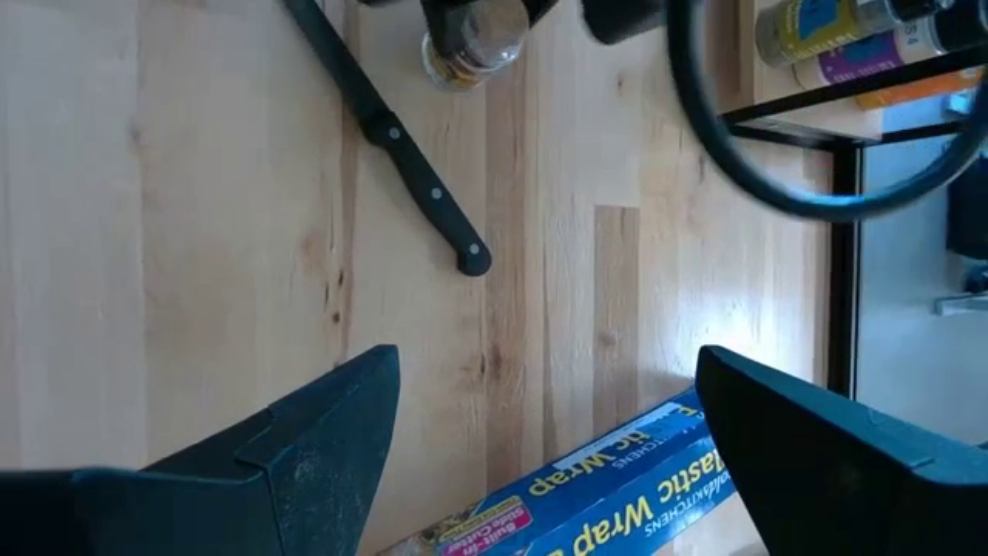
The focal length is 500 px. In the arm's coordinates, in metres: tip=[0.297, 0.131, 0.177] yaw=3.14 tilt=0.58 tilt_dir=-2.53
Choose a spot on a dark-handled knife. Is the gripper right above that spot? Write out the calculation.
Dark-handled knife: pixel (382, 128)
Spot straight below the gripper: (361, 301)
Offset right in the picture ≈ 0.009 m
Offset up in the picture ≈ 0.092 m
Picture right, in the arm's axes = (cos(yaw), sin(yaw)) = (cos(3.14), sin(3.14)) = (-1.000, 0.002)
Picture up, in the arm's axes = (-sin(yaw), cos(yaw)) = (-0.002, -1.000)
Move = offset right × picture right + offset up × picture up = 0.009 × (-1.000, 0.002) + 0.092 × (-0.002, -1.000) = (-0.009, -0.092) m
New position = tip + move = (0.297, 0.131) + (-0.009, -0.092) = (0.288, 0.039) m
Distance to move = √((-0.009)² + (-0.092)²) = 0.092 m
Lined up (within 0.02 m)? 0.092 ≥ 0.02, so no
